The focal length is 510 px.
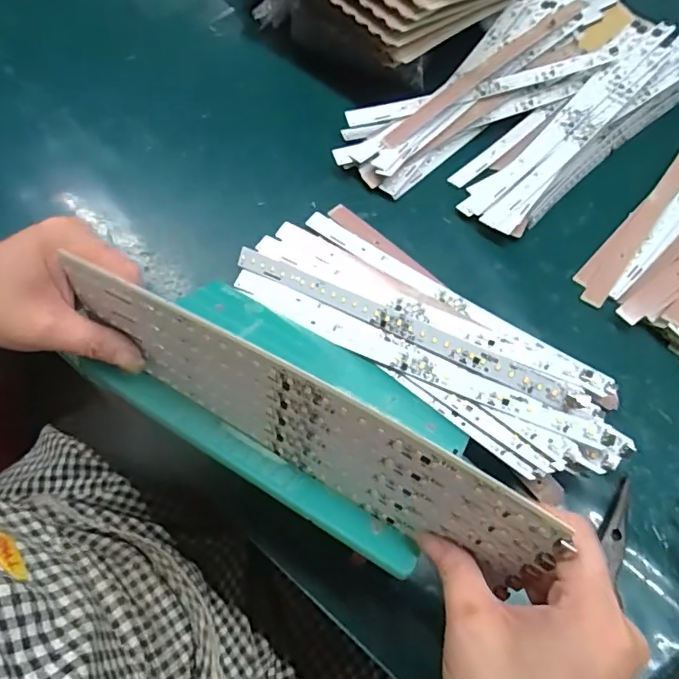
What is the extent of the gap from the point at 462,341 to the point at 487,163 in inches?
9.10

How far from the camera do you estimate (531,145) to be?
496 millimetres

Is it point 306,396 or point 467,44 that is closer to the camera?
point 306,396

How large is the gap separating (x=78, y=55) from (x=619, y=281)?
623 millimetres

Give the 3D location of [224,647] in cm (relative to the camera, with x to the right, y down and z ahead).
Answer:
(-9.6, 25.7, 42.1)

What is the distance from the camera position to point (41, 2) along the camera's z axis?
0.637m

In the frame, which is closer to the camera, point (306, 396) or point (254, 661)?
point (306, 396)

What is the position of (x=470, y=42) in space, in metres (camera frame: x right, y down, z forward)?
(0.141, -0.320, 0.545)

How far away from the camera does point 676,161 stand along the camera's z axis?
0.495 metres

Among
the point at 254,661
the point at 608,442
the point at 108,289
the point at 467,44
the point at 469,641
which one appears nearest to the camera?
the point at 469,641

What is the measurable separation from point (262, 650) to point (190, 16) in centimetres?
71.0

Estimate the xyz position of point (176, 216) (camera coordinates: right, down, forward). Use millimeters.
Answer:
(-160, -120, 494)

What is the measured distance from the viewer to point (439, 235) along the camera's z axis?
46.6cm

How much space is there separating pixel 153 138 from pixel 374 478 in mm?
433

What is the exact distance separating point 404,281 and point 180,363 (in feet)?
0.677

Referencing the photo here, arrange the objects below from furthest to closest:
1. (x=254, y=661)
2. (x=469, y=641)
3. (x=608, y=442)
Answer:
(x=254, y=661), (x=608, y=442), (x=469, y=641)

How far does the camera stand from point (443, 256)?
45.3 centimetres

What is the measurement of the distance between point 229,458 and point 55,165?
0.393 metres

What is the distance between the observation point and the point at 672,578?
0.331 m

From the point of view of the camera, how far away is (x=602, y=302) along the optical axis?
1.408ft

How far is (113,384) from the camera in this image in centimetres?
31.3

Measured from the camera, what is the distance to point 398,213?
18.97 inches
